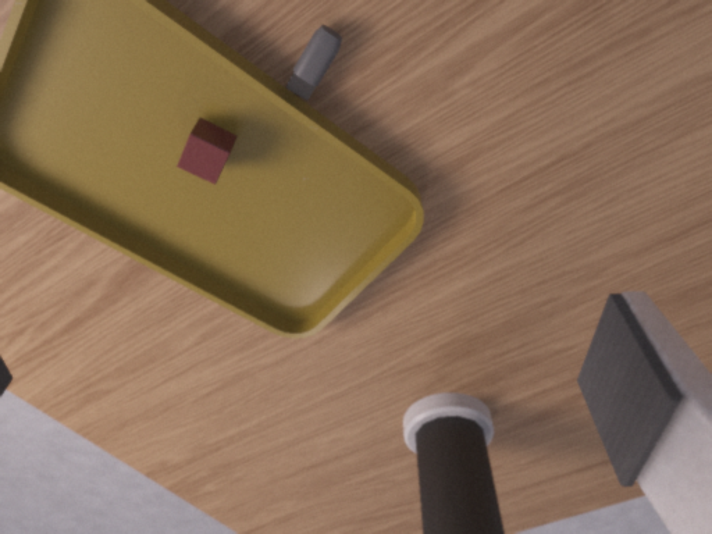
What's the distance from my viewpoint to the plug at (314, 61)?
33.3 centimeters

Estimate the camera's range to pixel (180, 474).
63.8 centimeters

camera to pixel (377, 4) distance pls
32.7 centimeters

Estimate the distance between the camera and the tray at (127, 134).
37.6 centimeters

